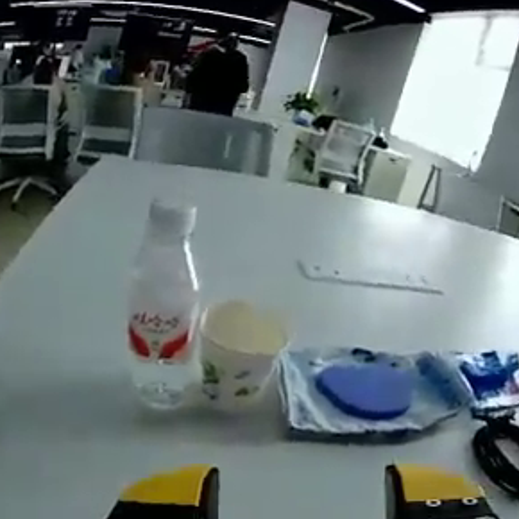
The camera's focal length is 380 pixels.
<question>To grasp the paper cup near (242,337), what opening width is needed? Answer in a sentence.</question>
<answer>For the paper cup near (242,337), the width is 6.1cm.</answer>
<question>Compute the real length of the paper cup near (242,337). Answer in a sentence.</question>
<answer>In the real world, the longest dimension of the paper cup near (242,337) is about 8.9cm.</answer>
<question>For the log: distance between the paper cup near (242,337) and the blue disc near (369,391)? Answer in a sentence.</question>
<answer>The vector from the paper cup near (242,337) to the blue disc near (369,391) has a length of 15.2cm.</answer>
